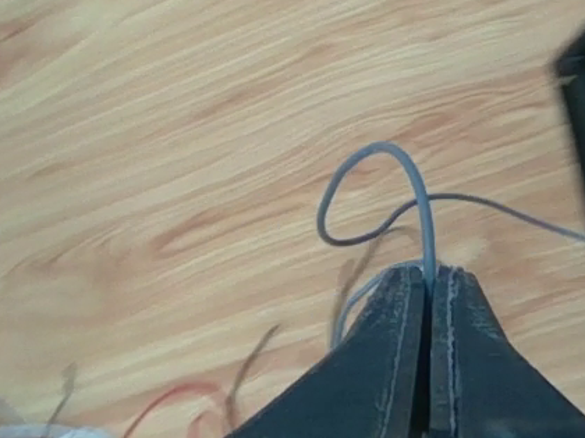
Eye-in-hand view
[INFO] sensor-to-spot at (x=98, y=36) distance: 667 mm
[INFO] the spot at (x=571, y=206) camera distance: 482 mm
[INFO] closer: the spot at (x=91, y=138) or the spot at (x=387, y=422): the spot at (x=387, y=422)
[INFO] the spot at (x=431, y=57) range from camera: 544 mm
